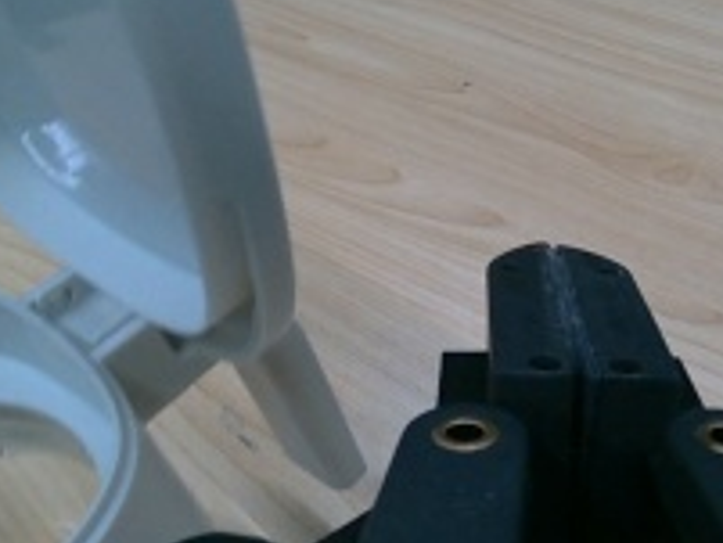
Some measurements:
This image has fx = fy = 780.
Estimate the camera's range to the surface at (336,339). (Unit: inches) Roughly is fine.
That's 10 in.
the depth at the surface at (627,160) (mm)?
About 295 mm from the camera.
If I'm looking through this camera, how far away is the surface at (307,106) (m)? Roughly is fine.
0.36 m, roughly.
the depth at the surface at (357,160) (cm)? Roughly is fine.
Roughly 32 cm.
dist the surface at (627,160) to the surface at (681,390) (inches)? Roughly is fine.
Around 9 in, point to point.
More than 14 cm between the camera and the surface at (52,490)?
Yes.
